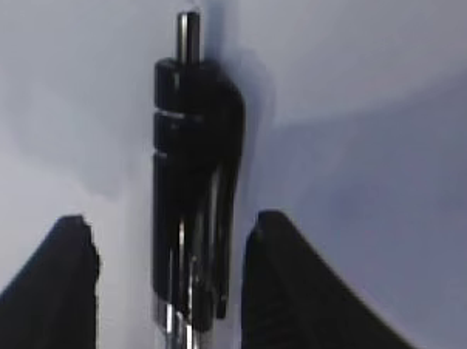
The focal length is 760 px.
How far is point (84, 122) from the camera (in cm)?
14.2
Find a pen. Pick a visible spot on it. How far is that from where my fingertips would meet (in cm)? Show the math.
Where the fingertips would meet: pixel (162, 235), depth ~ 12.1 cm
Pen: pixel (200, 118), depth ~ 12.9 cm
Forward = object depth - fingertip depth = 12.9 - 12.1 = 0.8 cm
Right of the fingertips ~ 0.6 cm
Down from the fingertips ~ -1.8 cm
Straight-line distance = sqrt(forward**2 + right**2 + down**2) = sqrt(0.8**2 + 0.6**2 + (-1.8)**2) = 2.1 cm
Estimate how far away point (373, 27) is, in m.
0.13
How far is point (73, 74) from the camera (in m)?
0.14
